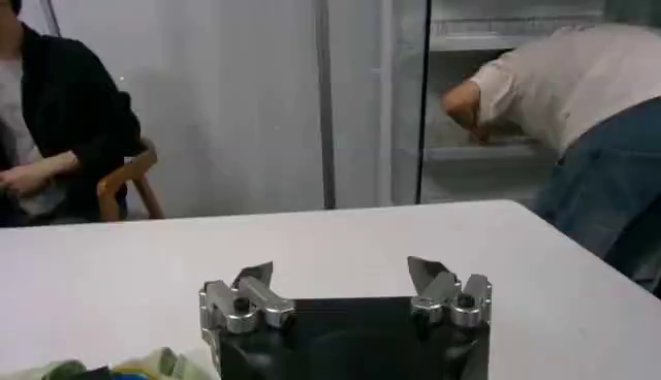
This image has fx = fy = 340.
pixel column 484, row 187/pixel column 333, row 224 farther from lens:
pixel column 484, row 187
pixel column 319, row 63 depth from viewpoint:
1.71 m
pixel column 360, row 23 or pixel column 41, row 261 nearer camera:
pixel column 41, row 261
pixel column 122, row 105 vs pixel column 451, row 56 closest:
pixel column 122, row 105
